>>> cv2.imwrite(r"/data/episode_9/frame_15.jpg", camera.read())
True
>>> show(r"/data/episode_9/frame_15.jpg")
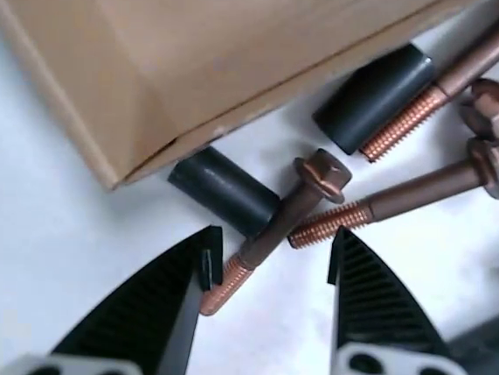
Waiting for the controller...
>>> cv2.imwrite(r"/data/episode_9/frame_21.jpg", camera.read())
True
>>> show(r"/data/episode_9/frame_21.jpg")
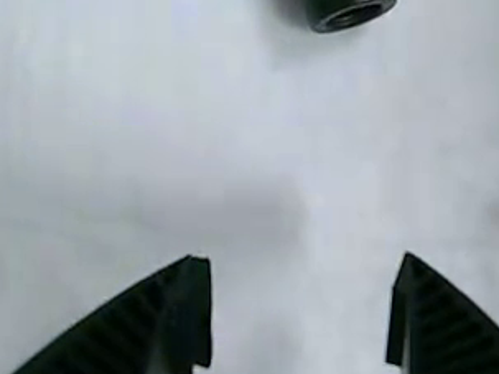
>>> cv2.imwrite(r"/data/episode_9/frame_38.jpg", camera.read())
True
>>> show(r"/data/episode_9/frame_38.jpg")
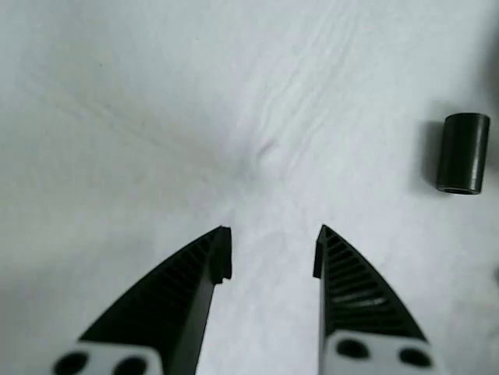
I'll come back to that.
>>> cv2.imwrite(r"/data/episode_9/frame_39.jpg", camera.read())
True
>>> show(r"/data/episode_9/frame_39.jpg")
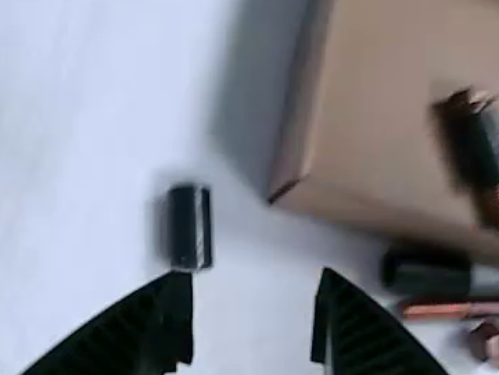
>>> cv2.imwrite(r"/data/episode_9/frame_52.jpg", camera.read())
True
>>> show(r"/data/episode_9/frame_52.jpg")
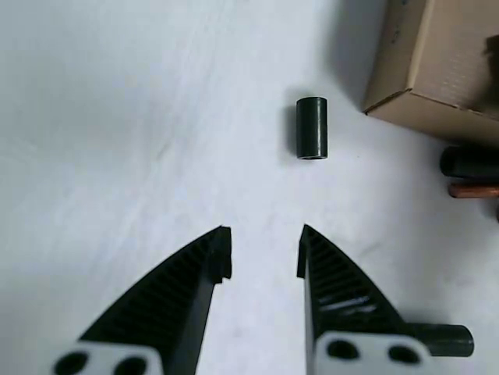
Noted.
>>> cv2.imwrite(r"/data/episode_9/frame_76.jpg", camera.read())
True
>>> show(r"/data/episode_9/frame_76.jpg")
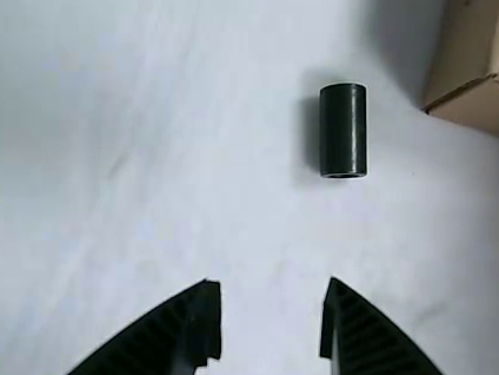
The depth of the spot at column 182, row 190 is 22cm.
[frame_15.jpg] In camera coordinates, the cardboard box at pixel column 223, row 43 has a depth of 14cm.
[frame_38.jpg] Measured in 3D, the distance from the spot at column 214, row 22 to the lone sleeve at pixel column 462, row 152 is 13cm.
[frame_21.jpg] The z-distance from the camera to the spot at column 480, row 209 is 16cm.
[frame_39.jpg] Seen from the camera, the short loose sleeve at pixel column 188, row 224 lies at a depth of 26cm.
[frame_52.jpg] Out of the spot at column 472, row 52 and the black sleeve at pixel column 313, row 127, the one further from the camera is the spot at column 472, row 52.
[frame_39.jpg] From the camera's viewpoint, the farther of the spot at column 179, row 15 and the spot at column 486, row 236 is the spot at column 179, row 15.
